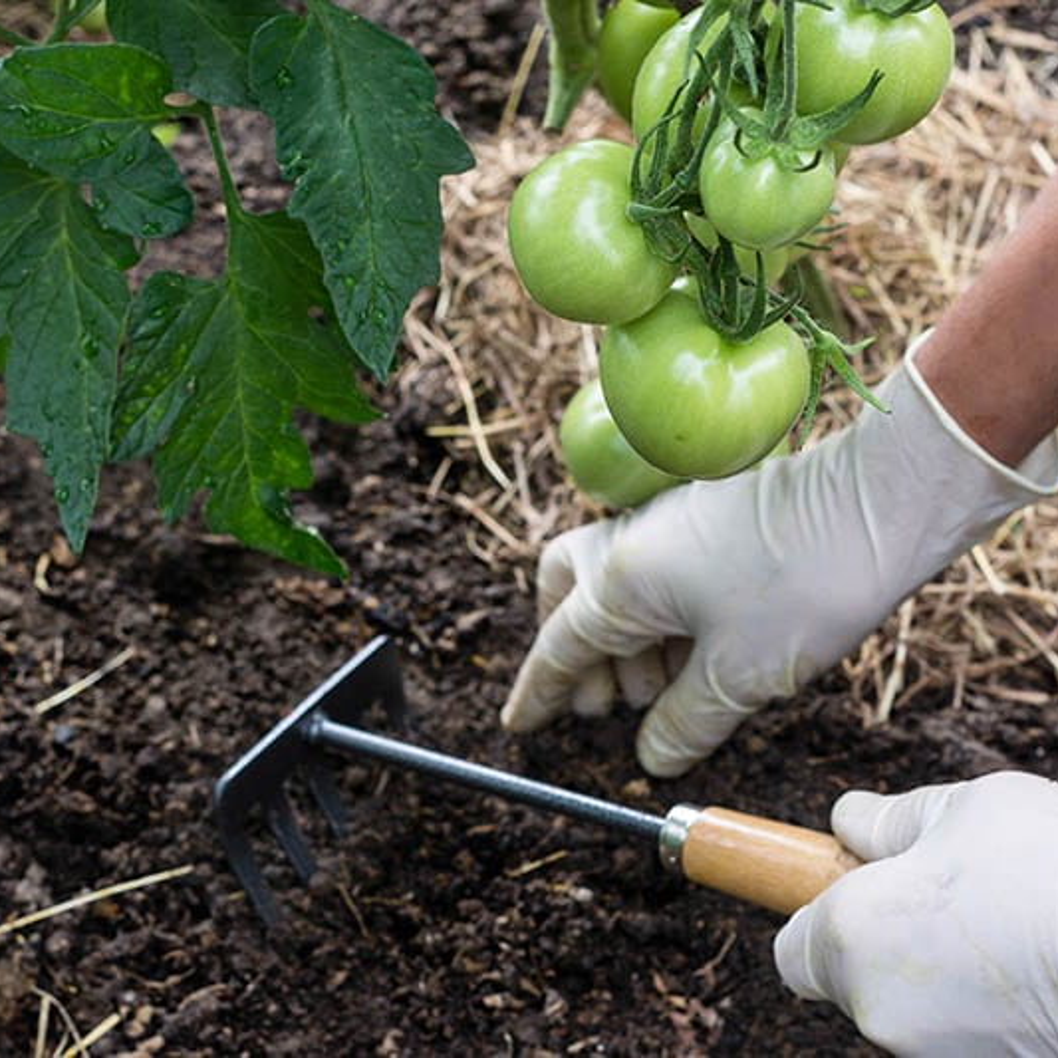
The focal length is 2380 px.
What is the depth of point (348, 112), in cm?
63.2
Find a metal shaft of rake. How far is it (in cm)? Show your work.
Location: (483, 777)
Opposite edges: (304, 729), (661, 828)
Size in the image = sqrt((661 - 304)^2 + (828 - 729)^2) = 370 px
Real size: about 12.9 cm
Distance from the camera = focal length * real size / size in the image = 2380 * 12.9 / 370 = 83.0 cm
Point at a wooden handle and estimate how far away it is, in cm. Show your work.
Location: (763, 858)
Opposite edges: (683, 846), (858, 866)
Size in the image = sqrt((858 - 683)^2 + (866 - 846)^2) = 176 px
Real size: about 5.7 cm
Distance from the camera = focal length * real size / size in the image = 2380 * 5.7 / 176 = 77.1 cm
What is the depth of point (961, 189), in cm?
110.5
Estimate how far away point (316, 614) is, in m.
0.945
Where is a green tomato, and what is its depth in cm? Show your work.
Location: (701, 390)
Opposite edges: (600, 368), (800, 407)
Size in the image = sqrt((800 - 600)^2 + (407 - 368)^2) = 204 px
Real size: about 5.2 cm
Distance from the camera = focal length * real size / size in the image = 2380 * 5.2 / 204 = 60.7 cm
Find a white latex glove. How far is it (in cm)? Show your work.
Location: (761, 574)
Opposite edges: (503, 713), (1055, 439)
Size in the image = sqrt((1055 - 503)^2 + (713 - 439)^2) = 616 px
Real size: about 21.6 cm
Distance from the camera = focal length * real size / size in the image = 2380 * 21.6 / 616 = 83.5 cm
